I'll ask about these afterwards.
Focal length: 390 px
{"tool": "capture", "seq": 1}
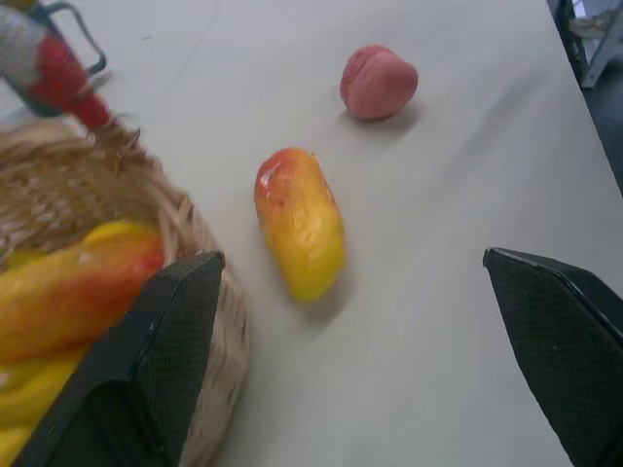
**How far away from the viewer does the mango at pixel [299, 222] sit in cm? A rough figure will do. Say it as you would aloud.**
Twenty-three centimetres.

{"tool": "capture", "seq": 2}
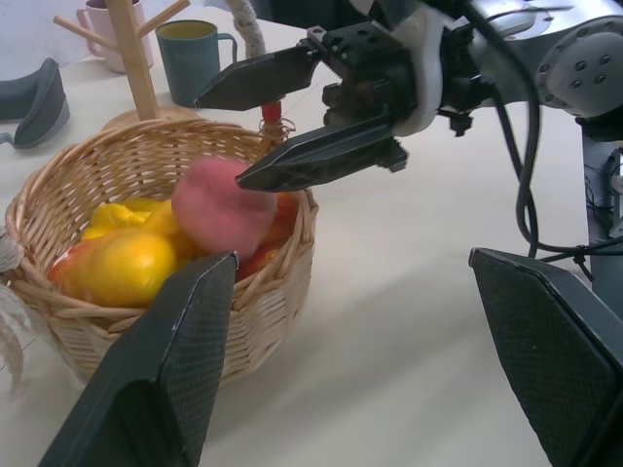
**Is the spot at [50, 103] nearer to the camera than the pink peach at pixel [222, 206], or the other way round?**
The pink peach at pixel [222, 206].

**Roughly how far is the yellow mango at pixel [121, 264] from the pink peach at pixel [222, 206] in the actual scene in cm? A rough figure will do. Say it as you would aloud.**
Six centimetres.

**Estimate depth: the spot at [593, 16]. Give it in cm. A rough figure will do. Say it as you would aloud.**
Twenty centimetres.

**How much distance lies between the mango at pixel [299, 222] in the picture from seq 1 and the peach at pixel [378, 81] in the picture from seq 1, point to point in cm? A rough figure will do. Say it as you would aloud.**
Fifteen centimetres.

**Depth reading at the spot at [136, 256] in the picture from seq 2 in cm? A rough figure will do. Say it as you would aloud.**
Twenty-one centimetres.

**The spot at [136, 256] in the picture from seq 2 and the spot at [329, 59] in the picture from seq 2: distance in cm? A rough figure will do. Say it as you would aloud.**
Fifteen centimetres.

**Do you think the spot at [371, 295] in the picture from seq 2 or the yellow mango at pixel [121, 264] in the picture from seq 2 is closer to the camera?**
The yellow mango at pixel [121, 264] in the picture from seq 2.

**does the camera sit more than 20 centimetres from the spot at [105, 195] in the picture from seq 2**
Yes.

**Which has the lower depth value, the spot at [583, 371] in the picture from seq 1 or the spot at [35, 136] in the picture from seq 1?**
The spot at [583, 371] in the picture from seq 1.

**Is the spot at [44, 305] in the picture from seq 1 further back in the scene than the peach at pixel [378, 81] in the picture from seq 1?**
No.

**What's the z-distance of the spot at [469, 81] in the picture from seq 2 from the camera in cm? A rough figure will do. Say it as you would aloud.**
Twenty centimetres.

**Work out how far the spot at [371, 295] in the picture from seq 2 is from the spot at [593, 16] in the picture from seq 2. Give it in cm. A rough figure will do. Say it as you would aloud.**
Twenty-three centimetres.

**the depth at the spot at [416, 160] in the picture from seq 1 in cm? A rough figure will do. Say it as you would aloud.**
Thirty-one centimetres.

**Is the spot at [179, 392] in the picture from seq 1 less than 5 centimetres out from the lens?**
No.

